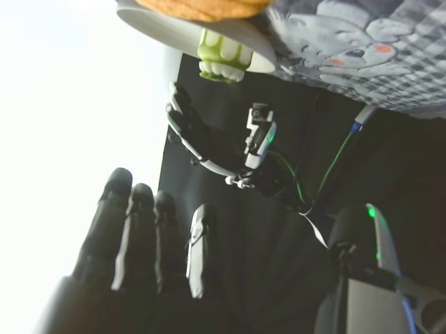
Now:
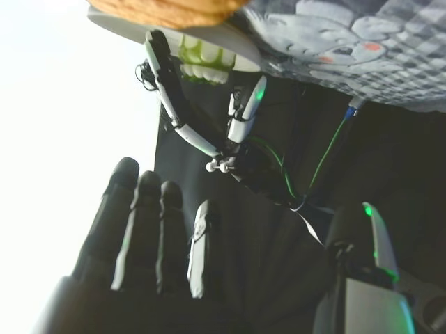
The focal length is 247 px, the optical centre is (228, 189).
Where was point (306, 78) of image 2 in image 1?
[315, 83]
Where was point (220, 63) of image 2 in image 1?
[238, 62]
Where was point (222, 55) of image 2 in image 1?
[240, 53]
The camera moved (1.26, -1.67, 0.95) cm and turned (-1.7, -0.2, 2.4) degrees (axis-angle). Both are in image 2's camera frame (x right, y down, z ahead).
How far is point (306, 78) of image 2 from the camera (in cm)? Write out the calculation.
Match in image 1: (315, 83)
Lens distortion: too large to triangulate
Estimated depth ≈ 33.9 cm
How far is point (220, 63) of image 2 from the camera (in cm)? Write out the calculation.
Match in image 1: (238, 62)
Lens distortion: too large to triangulate
Estimated depth ≈ 23.5 cm
